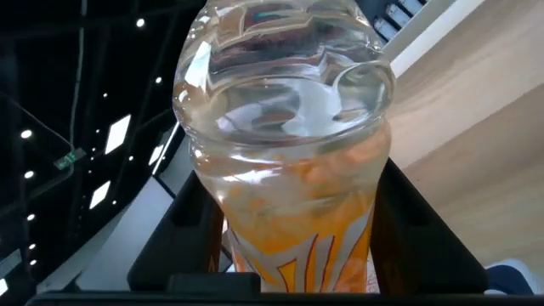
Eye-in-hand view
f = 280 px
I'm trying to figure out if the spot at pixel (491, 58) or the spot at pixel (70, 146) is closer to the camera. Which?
spot at pixel (491, 58)
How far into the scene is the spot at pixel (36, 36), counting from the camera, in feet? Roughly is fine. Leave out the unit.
7
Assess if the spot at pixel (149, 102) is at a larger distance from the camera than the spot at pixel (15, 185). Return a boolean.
True
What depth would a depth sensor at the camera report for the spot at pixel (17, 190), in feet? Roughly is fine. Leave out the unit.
10
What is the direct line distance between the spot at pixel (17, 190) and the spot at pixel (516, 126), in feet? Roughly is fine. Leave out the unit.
14
